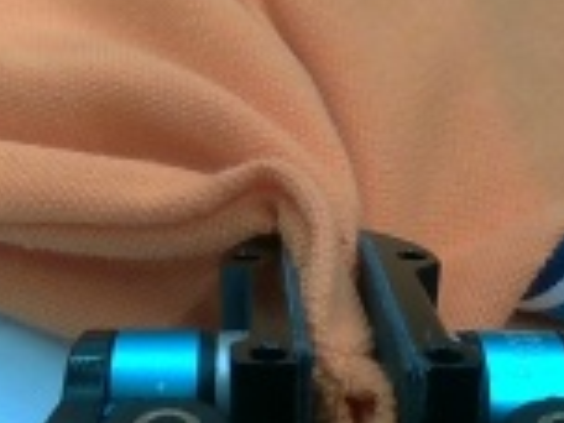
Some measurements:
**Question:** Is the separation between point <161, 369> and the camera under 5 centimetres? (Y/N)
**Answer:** N

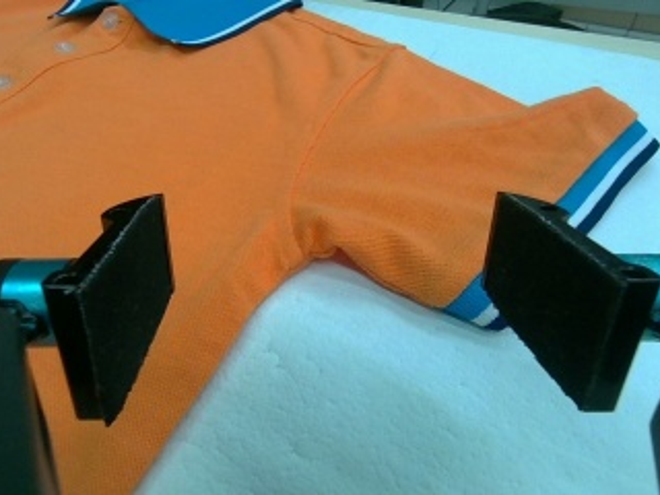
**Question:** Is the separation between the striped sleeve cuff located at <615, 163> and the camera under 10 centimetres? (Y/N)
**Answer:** N

